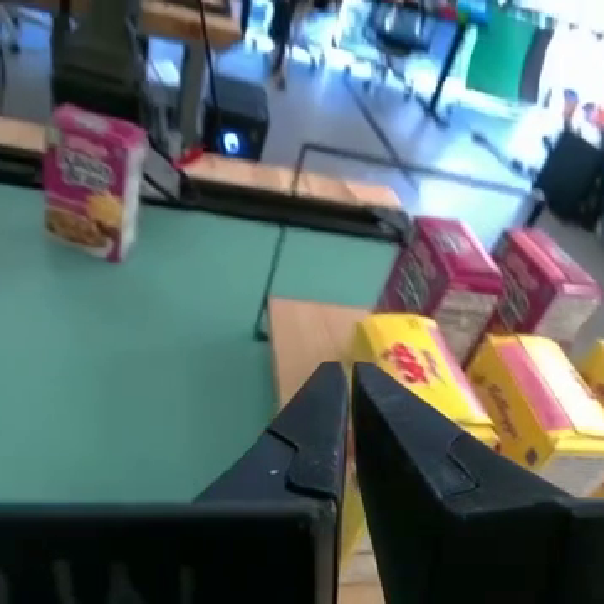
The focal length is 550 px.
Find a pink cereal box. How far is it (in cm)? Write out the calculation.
Location: (96, 145)
Opposite edges: (83, 247), (100, 115)
Size in pixels = √((100 - 83)² + (247 - 115)²) = 133 px
Physical size ≈ 12.0 cm
Depth = focal length · physical size / size in pixels = 550 · 12.0 / 133 = 49.6 cm
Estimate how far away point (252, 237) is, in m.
0.615
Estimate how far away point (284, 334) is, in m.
0.426
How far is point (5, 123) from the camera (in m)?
0.686
